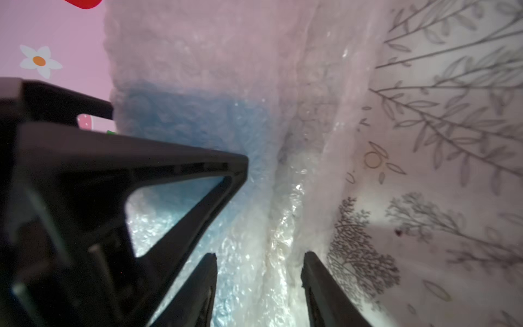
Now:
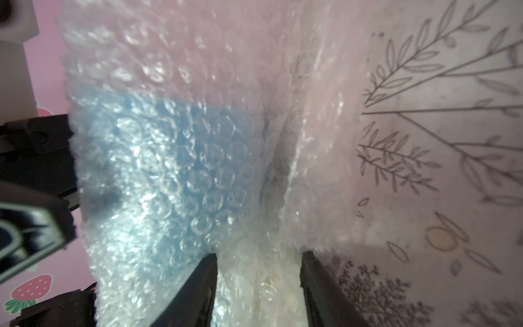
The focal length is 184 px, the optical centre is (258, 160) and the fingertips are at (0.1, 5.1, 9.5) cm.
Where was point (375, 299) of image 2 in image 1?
[336, 217]
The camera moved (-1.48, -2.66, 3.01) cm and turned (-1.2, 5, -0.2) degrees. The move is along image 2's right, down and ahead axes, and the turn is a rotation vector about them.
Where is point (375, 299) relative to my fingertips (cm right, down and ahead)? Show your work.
In image 1: (336, 217)
Lens distortion: small
With the camera's turn undone = (336, 217) rotated by (1.2, -5, 0.2) degrees = (317, 211)
Shift in y = 211 - 299 = -88 px
Pixels from centre = 211 - 160 = 51 px
Depth = (focal length × move down - pixels from centre × move ahead) / shift = (184 × (-2.66) - 51 × 3.01) / (-88) = (-489.44 - 153.51) / (-88) = -642.95 / (-88) = 7.3 cm
Right of the camera ≈ 4.7 cm
Down from the camera ≈ 5.2 cm
Offset = (right, down, depth) - fingertips = (4.7, 5.2, 7.3) - (0.1, 5.1, 9.5) = (4.6, 0.1, -2.2) cm
Between the fingers? maybe
